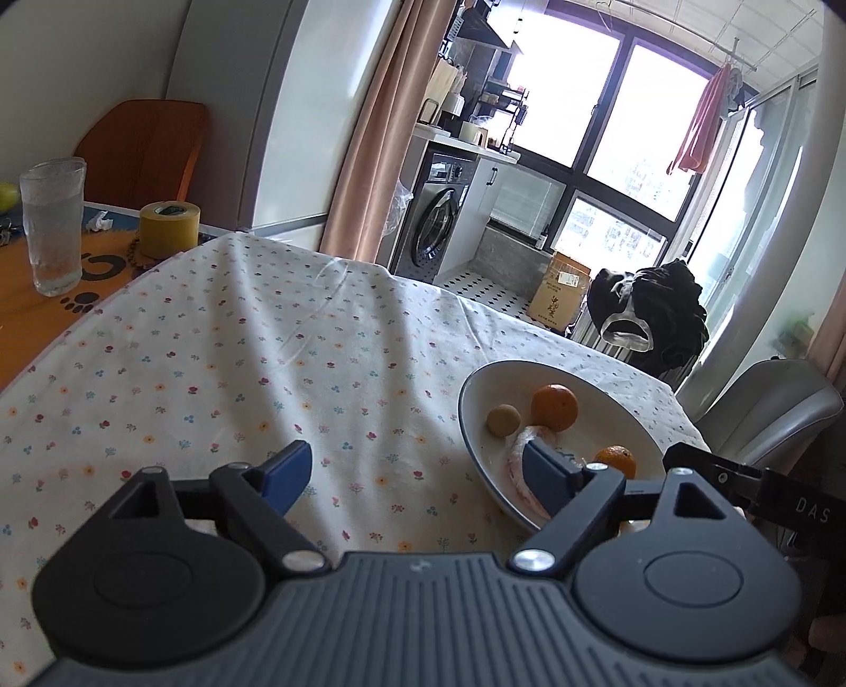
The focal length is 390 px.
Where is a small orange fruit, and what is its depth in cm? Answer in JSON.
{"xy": [553, 404], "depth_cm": 32.0}
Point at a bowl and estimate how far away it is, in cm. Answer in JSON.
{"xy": [603, 423], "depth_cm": 34.4}
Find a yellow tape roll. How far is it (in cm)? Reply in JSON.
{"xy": [168, 228], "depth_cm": 36.6}
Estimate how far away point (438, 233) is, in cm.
195.7
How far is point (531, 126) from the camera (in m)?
2.418
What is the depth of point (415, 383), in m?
0.332
